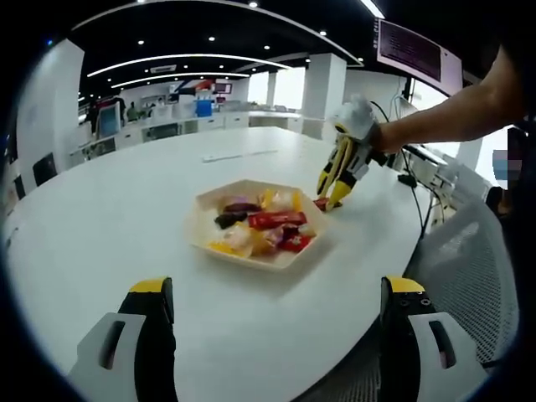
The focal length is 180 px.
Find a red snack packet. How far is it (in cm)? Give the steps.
Location: (261, 221)
Opposite edges: (249, 221), (306, 219)
Size in the image = √((306 − 249)² + (221 − 219)²) = 57 px
True size ≈ 9.3 cm
Distance from the camera = focal length × true size ÷ size in the image = 180 × 9.3 ÷ 57 = 29.4 cm
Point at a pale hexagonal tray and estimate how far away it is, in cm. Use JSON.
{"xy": [202, 229], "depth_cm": 25.1}
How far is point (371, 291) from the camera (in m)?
0.191
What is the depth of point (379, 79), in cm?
314.7
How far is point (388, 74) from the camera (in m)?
2.919
